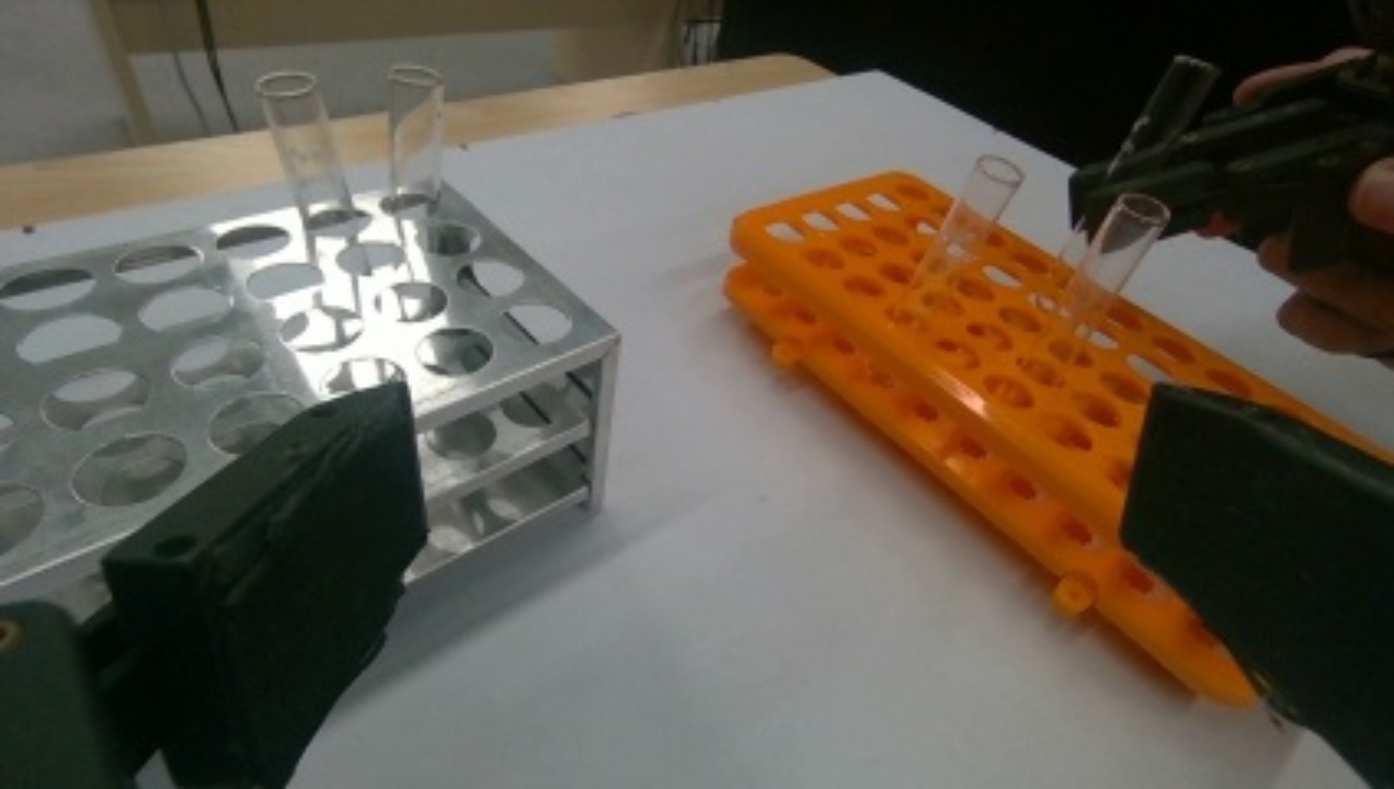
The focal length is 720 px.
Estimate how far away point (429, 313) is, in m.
0.188
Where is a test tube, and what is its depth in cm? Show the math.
Pixel: (294, 106)
Opposite edges: (282, 156), (332, 139)
Size in the image = √((332 − 282)² + (156 − 139)²) = 53 px
Actual size ≈ 1.4 cm
Distance = focal length × actual size / size in the image = 720 × 1.4 / 53 = 19.0 cm
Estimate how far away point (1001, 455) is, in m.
0.234
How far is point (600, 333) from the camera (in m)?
0.193
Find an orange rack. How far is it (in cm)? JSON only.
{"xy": [1017, 429], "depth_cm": 23.0}
